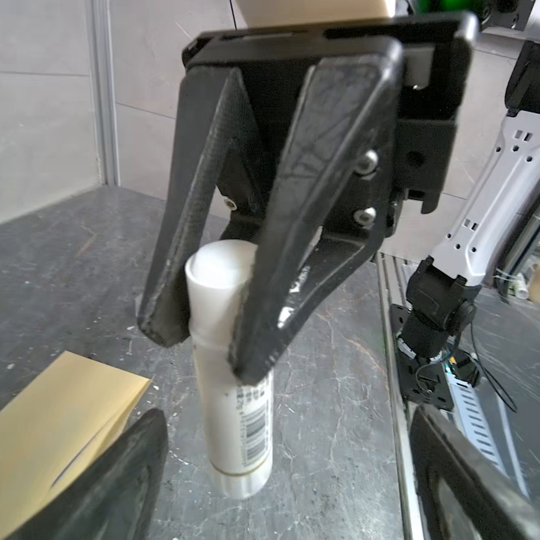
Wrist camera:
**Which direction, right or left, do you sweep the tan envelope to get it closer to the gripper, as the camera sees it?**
Right.

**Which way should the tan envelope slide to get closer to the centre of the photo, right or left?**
Right.

